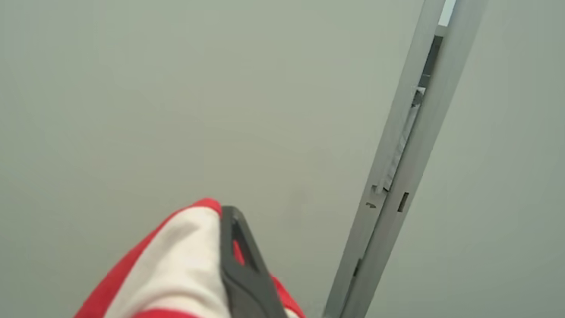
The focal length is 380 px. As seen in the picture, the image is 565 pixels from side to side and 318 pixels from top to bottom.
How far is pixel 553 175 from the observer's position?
2.280 feet

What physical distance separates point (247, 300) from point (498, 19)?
26.38 inches

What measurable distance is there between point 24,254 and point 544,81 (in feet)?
2.926

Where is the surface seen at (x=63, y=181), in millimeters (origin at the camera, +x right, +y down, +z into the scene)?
(-357, 35, 553)

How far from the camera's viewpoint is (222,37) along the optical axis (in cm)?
55.3

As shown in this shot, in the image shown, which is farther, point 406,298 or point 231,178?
point 406,298

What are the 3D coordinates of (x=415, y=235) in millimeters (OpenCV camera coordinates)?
(223, 133, 686)

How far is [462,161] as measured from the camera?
664 millimetres

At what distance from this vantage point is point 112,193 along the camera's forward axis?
57.4 cm

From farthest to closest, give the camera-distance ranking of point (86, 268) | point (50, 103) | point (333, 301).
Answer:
point (333, 301), point (86, 268), point (50, 103)

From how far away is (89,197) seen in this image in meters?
0.569

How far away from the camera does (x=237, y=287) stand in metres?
0.074

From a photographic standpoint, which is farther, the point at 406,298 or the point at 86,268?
the point at 406,298

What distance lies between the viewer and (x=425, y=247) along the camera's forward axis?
0.695 m

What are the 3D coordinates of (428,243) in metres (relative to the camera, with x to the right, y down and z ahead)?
(0.247, 0.147, 0.693)

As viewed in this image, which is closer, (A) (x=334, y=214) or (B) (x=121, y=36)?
(B) (x=121, y=36)

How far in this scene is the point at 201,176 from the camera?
59.6 centimetres

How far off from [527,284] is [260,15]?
668 millimetres

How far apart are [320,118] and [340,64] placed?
0.085 meters

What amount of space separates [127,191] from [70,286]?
218mm

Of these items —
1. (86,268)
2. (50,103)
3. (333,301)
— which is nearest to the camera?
(50,103)

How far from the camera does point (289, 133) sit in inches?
23.92

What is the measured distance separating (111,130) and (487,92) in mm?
584
